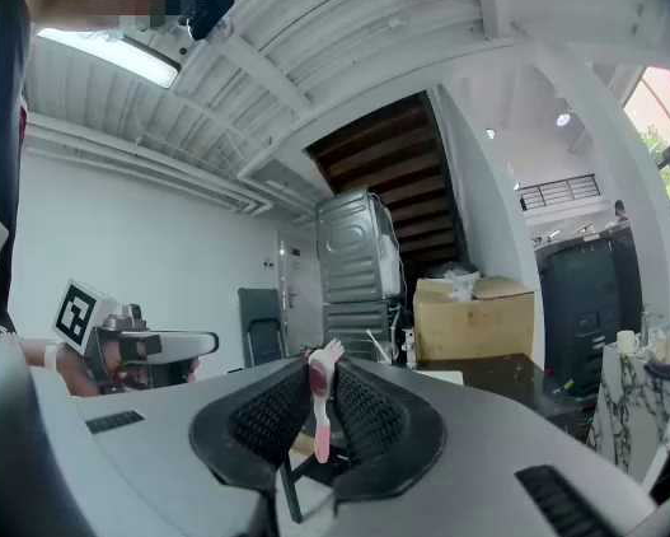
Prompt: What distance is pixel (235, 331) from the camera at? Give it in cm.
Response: about 212.9 centimetres

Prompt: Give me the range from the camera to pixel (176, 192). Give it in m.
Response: about 1.774 metres

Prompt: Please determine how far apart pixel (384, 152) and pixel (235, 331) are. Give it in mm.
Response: about 2614 millimetres

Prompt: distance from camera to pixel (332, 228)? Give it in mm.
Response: about 1455 millimetres

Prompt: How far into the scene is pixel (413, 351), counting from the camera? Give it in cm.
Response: about 80.2 centimetres

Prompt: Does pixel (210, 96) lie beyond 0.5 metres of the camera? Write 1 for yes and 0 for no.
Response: 1

